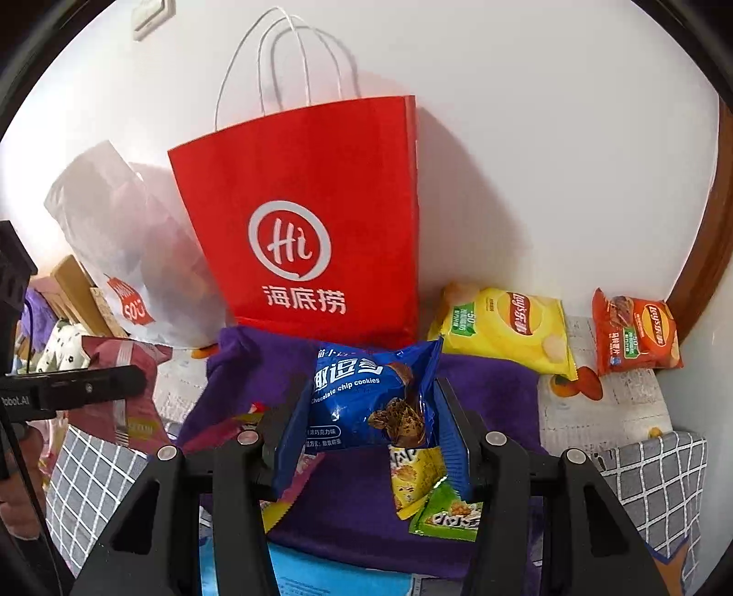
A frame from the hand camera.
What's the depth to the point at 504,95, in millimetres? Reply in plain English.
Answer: Roughly 194 millimetres from the viewpoint.
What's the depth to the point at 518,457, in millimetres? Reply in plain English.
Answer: Roughly 65 millimetres from the viewpoint.
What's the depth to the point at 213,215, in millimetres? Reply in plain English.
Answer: Roughly 234 millimetres from the viewpoint.
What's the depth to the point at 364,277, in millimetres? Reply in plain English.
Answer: Roughly 251 millimetres from the viewpoint.
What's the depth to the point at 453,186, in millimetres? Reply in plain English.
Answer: Roughly 280 millimetres from the viewpoint.
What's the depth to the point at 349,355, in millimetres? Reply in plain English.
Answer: Roughly 120 millimetres from the viewpoint.
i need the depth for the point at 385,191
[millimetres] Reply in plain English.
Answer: Roughly 191 millimetres from the viewpoint.
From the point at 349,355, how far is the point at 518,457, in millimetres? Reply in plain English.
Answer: Approximately 78 millimetres.
